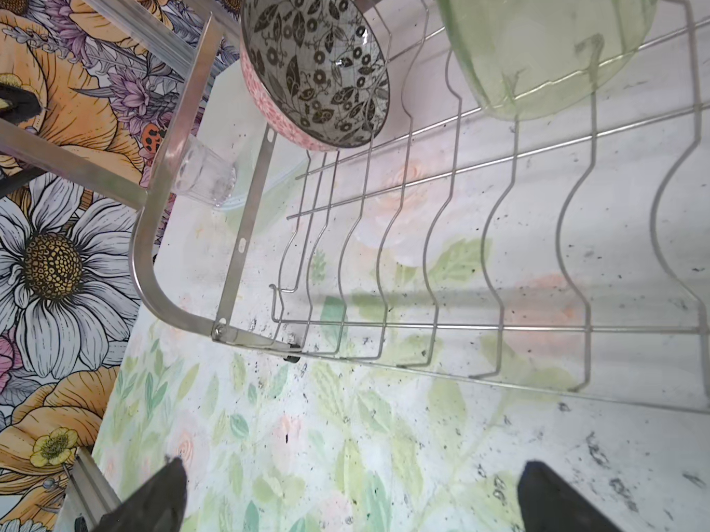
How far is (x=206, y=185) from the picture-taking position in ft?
1.624

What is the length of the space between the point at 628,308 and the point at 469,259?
0.090 meters

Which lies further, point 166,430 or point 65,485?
point 65,485

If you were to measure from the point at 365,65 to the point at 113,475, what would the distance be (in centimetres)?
59.2

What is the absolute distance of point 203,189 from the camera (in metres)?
0.495

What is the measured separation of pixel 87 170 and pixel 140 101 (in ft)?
1.968

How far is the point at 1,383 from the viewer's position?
1.757 ft

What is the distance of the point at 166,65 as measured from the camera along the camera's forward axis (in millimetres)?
731

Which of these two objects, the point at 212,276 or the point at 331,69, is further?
the point at 212,276

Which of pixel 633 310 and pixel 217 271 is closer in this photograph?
pixel 633 310

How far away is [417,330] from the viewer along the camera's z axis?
24.6 cm

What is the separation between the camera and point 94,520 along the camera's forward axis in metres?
0.485

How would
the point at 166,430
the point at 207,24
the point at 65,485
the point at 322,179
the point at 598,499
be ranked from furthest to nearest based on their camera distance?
the point at 65,485 → the point at 166,430 → the point at 322,179 → the point at 207,24 → the point at 598,499

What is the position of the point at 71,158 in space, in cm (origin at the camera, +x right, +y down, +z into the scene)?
(-16.6, -5.8, 20.6)

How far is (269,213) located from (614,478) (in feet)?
1.269

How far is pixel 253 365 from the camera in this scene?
0.356m

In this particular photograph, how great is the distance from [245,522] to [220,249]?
1.034 feet

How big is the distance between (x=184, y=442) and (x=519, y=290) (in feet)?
1.289

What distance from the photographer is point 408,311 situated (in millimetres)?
256

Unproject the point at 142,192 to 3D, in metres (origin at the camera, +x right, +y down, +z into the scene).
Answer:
(-0.142, -0.046, 0.235)

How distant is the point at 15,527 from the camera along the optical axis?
54.2cm

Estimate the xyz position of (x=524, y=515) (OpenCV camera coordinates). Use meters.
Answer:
(0.043, 0.059, 0.085)

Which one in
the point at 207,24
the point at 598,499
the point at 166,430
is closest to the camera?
the point at 598,499
